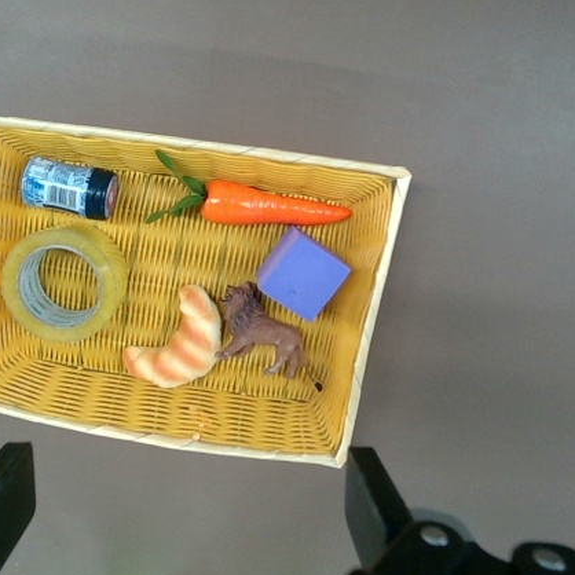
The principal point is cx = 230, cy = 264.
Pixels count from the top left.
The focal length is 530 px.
Give the carrot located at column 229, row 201's coordinates in the camera frame, in centimetres, with axes x right, y down, z forward. Answer: [-0.1, -5.9, 49.4]
Compute the position of the tape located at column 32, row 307 relative to the camera in centimetres. Axis convention: x right, y down, z forward. Answer: [-19.5, 4.2, 52.3]
